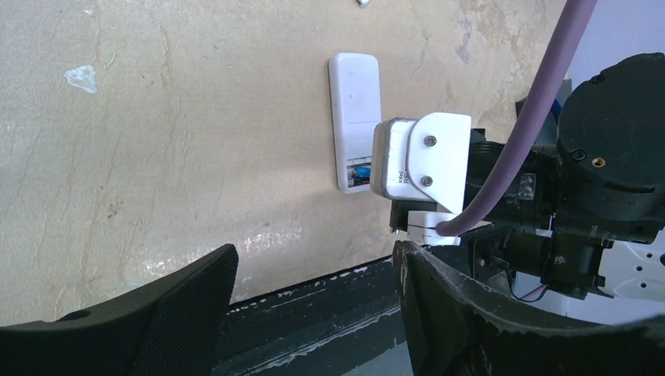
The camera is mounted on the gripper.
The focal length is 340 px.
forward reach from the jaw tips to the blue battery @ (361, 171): 159 mm
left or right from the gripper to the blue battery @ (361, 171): Right
